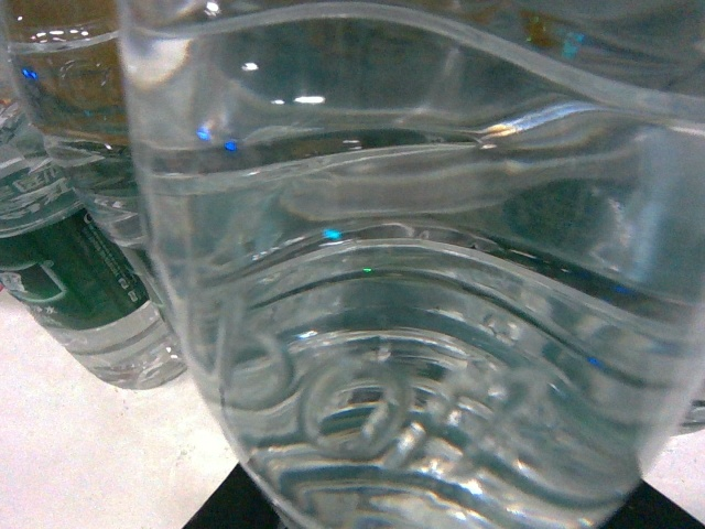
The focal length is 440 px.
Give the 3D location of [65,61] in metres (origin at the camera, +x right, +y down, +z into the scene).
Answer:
(-0.079, -0.057, 0.116)

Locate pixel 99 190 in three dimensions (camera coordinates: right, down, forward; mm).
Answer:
(-78, -25, 129)

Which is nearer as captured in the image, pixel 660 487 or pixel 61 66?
pixel 61 66

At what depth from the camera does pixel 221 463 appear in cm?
20.5

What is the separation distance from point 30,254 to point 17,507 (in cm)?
12.8

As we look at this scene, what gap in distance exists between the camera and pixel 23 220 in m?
0.15

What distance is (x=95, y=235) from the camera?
6.41 inches

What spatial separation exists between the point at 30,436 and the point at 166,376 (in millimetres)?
72

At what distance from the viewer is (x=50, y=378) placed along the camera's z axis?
0.807 feet

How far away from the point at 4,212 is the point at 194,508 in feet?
0.46

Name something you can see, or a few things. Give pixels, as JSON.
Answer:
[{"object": "water", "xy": [420, 276]}]

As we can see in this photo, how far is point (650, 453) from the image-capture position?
0.600 ft

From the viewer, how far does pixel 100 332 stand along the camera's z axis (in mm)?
191

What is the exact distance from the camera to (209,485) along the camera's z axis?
0.651ft

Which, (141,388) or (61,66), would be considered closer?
(61,66)

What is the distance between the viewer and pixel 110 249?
16.9 centimetres

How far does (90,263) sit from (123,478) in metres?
0.11
